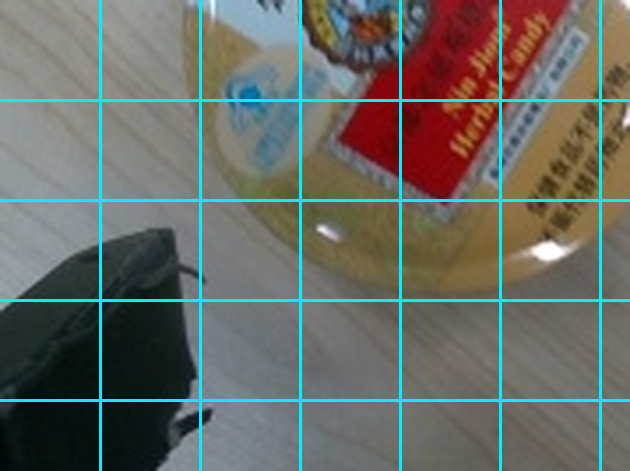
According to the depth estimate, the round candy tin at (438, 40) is 101 millimeters from the camera.
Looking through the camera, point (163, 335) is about 89 millimeters away.
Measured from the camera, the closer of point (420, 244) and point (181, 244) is point (420, 244).
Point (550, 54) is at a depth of 99 millimeters.
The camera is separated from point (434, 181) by 103 millimeters.
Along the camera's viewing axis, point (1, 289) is 139 millimeters out.
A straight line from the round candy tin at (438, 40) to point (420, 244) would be 28 millimeters long.
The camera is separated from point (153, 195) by 134 millimeters.
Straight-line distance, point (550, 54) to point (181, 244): 69 millimeters.
